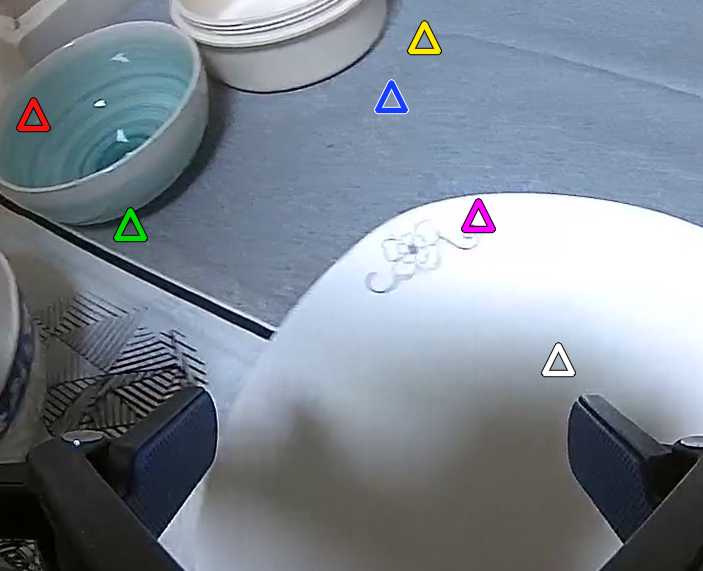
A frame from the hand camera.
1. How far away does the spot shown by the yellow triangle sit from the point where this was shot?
Approx. 390 mm.
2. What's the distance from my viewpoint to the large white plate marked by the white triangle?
Approx. 247 mm.
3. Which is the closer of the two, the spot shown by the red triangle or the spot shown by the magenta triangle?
The spot shown by the magenta triangle.
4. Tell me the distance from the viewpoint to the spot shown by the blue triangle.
Approx. 373 mm.
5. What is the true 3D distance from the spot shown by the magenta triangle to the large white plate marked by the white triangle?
Approx. 60 mm.
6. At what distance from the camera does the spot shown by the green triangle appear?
Approx. 360 mm.
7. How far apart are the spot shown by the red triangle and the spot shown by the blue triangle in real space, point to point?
Approx. 195 mm.
